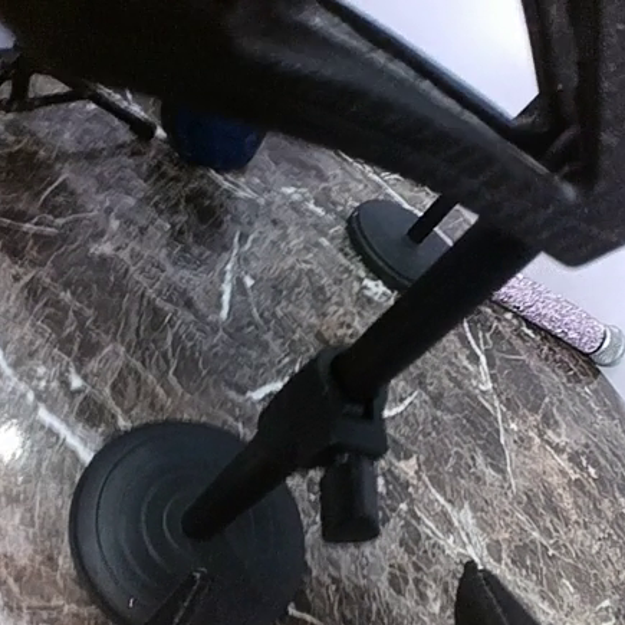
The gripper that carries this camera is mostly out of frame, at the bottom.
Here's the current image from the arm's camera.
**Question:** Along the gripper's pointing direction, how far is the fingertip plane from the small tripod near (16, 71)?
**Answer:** 25.5 centimetres

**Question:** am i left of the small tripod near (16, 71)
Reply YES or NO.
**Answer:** NO

